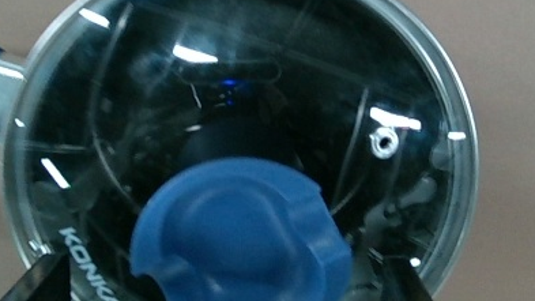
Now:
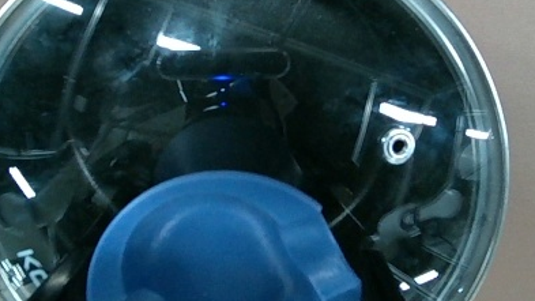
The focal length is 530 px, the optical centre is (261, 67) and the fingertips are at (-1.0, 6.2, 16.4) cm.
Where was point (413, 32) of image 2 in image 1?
[397, 46]
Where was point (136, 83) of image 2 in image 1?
[166, 88]
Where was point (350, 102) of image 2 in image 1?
[344, 105]
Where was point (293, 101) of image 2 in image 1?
[284, 102]
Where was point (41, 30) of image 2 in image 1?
[87, 43]
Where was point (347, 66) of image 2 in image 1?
[342, 74]
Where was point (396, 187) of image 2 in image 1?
[384, 181]
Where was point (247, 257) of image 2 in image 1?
[260, 229]
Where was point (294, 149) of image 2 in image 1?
[296, 145]
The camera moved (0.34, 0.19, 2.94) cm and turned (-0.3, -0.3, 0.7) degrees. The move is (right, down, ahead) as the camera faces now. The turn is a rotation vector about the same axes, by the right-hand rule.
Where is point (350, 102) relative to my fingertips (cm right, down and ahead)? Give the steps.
Match in image 1: (344, 105)
Lens distortion: small
With the camera's turn undone = (344, 105) rotated by (0.3, 0.3, -0.7) degrees = (347, 101)
Parallax in x = 347 - 350 = -3 px, too small to triangulate
Depth by eye: about 16.7 cm
Right of the camera = (x - centre x) * depth / focal length = (350 - 261) * 16.7 / 530 = 2.8 cm
Down from the camera = (y - centre y) * depth / focal length = (102 - 67) * 16.7 / 530 = 1.1 cm
Offset = (right, down, depth) - fingertips = (2.8, 1.1, 16.7) - (-1.0, 6.2, 16.4) = (3.8, -5.1, 0.3) cm
Would closing now pinch that exact spot? no
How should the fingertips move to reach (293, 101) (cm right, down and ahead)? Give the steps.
Match in image 1: (284, 102)
Lens distortion: small
With the camera's turn undone = (284, 102) rotated by (0.3, 0.3, -0.7) degrees = (287, 99)
Parallax in x = 287 - 293 = -6 px, too small to triangulate
Depth by eye: about 16.7 cm
Right of the camera = (x - centre x) * depth / focal length = (293 - 261) * 16.7 / 530 = 1.0 cm
Down from the camera = (y - centre y) * depth / focal length = (101 - 67) * 16.7 / 530 = 1.1 cm
Offset = (right, down, depth) - fingertips = (1.0, 1.1, 16.7) - (-1.0, 6.2, 16.4) = (2.0, -5.1, 0.3) cm
Would closing now pinch that exact spot? no
